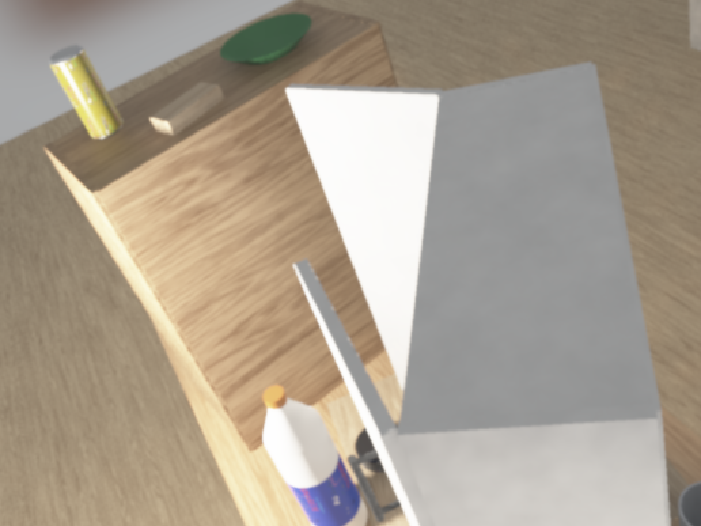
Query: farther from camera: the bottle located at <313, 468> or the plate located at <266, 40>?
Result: plate
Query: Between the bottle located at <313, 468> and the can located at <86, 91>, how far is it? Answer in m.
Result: 0.64
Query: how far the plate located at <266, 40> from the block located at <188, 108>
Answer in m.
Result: 0.24
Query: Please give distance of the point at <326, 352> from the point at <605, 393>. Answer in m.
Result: 0.93
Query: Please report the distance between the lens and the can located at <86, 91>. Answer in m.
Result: 1.14
